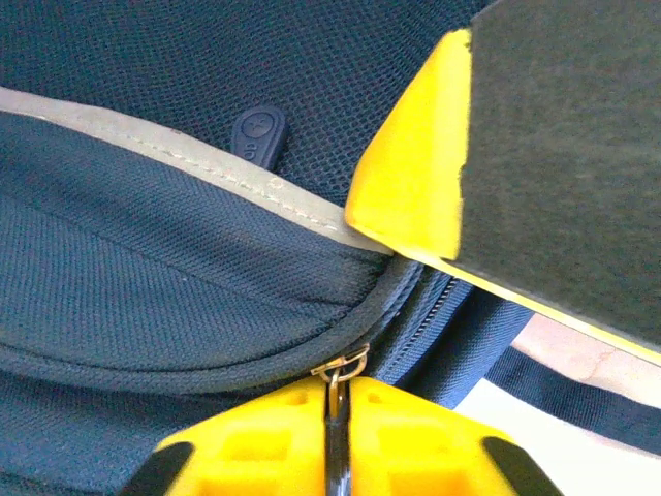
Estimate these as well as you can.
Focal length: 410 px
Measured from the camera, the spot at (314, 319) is 8.5 cm away.
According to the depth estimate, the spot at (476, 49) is 5.9 cm from the camera.
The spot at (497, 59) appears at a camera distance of 5.6 cm.
